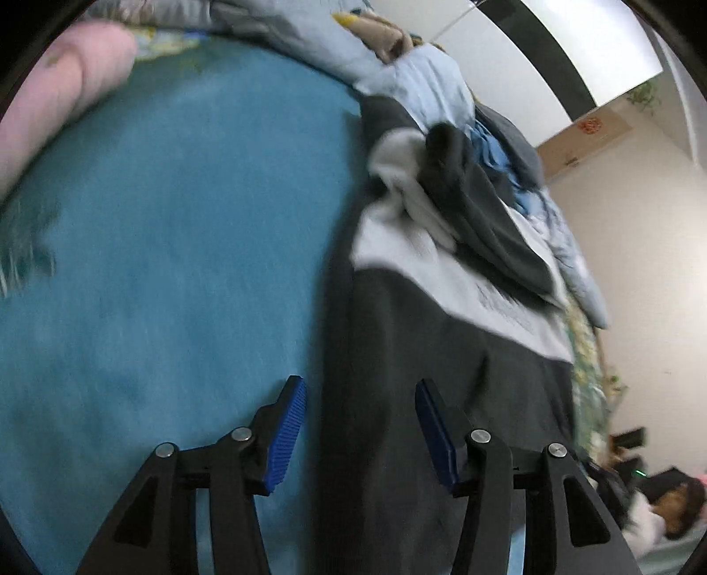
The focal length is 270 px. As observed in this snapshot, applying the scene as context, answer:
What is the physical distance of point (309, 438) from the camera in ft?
0.36

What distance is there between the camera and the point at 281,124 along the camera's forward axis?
0.599 ft

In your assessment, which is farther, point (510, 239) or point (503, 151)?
point (503, 151)

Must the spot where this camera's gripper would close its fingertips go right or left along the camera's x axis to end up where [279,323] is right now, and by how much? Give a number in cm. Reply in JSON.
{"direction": "left", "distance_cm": 3.7}

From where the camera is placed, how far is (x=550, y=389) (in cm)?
26.2

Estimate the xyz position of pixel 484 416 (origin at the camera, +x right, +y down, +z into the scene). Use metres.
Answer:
(0.090, 0.076, 0.167)

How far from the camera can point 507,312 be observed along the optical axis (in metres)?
0.26

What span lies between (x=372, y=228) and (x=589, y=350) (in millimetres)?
846

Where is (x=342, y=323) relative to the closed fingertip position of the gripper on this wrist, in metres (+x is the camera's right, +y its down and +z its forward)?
(-0.007, -0.028, 0.004)

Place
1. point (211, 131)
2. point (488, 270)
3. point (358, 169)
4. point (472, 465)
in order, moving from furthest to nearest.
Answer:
point (488, 270) > point (358, 169) > point (211, 131) > point (472, 465)

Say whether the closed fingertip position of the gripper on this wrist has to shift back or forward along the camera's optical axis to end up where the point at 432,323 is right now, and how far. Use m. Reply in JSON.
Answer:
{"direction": "forward", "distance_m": 0.040}

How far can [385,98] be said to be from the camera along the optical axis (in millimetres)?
234

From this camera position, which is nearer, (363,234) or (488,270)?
(363,234)

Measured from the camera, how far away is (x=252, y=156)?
153 millimetres

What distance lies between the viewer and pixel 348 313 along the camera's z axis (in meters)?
0.14

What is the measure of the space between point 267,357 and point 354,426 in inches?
1.93

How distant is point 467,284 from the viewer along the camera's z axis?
0.747 ft

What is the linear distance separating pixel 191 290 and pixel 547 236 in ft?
2.24

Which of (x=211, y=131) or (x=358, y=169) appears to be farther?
(x=358, y=169)

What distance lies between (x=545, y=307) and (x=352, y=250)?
337 mm

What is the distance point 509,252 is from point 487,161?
26.1 cm

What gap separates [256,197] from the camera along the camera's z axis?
144mm

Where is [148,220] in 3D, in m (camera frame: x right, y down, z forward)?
(-0.105, -0.045, 0.100)

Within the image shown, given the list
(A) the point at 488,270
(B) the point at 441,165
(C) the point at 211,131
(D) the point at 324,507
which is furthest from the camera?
(A) the point at 488,270

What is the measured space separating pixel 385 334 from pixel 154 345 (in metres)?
0.11

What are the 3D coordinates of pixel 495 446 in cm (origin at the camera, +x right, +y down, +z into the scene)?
(4.1, 4.1, 6.7)

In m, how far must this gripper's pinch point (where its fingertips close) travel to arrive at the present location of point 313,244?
0.08
